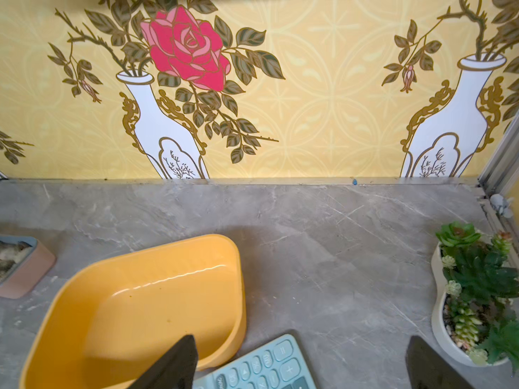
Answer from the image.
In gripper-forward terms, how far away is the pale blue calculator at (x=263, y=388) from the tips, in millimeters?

Approximately 99 mm.

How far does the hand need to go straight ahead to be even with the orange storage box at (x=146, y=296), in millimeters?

Approximately 210 mm.

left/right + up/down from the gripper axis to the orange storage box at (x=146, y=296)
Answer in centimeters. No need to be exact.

23 cm to the left and 19 cm down.

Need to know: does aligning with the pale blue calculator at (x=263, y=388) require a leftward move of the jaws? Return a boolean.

True

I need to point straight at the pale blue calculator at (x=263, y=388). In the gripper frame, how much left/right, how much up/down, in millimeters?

36 mm to the left and 206 mm down.

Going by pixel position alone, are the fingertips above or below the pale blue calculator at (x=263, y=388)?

Above.

